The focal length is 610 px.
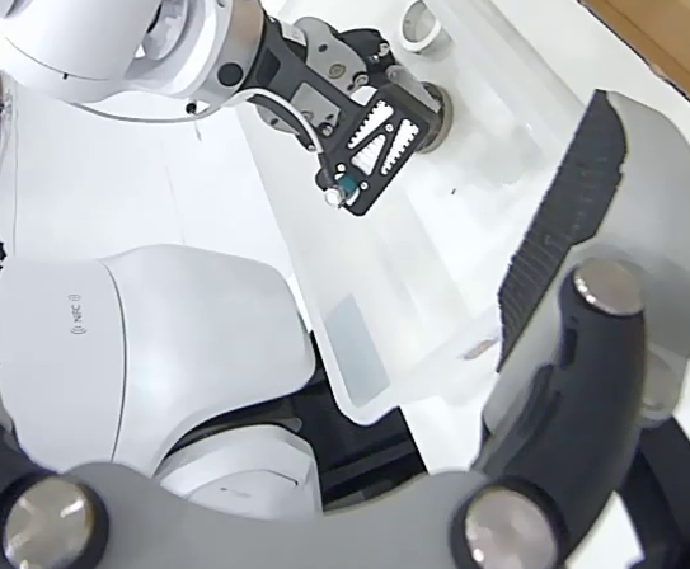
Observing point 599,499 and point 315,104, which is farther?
point 315,104

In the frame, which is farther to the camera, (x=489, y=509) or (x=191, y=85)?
(x=191, y=85)

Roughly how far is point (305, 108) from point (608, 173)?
0.847 ft

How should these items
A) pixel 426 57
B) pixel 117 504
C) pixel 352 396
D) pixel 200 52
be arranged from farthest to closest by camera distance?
pixel 426 57, pixel 352 396, pixel 200 52, pixel 117 504

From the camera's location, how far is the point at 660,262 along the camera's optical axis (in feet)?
0.274

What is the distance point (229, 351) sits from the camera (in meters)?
0.558

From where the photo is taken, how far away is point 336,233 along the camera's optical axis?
1.553 ft

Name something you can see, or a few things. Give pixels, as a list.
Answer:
- white ring [414, 23]

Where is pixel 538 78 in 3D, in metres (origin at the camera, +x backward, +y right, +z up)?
(-0.393, 0.124, 0.132)

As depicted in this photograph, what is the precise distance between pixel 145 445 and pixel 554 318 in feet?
1.627

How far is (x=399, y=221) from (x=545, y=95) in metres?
0.155

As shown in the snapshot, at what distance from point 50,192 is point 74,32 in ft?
12.938

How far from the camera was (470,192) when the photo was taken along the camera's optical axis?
17.25 inches

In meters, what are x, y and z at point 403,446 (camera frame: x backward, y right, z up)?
(-0.709, 0.052, -0.166)

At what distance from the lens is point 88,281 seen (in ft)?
1.750

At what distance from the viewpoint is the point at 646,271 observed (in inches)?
3.32

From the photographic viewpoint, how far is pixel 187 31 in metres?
0.313

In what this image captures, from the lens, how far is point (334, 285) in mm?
435
